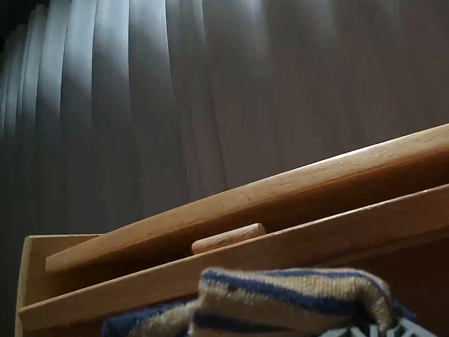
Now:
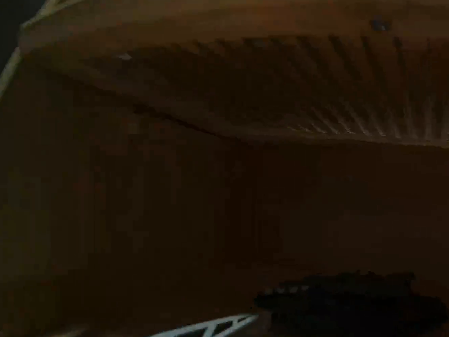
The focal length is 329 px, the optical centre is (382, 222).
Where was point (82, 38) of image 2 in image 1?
[67, 321]
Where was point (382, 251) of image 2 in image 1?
hidden
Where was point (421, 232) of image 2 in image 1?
hidden
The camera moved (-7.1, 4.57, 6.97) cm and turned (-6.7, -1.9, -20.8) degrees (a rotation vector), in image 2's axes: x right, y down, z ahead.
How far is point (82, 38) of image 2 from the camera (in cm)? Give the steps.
In image 1: (67, 321)
Lens distortion: too large to triangulate
Depth ≈ 11.0 cm
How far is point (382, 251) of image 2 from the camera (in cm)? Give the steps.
In image 1: hidden, so can't triangulate
Depth ≈ 39.6 cm
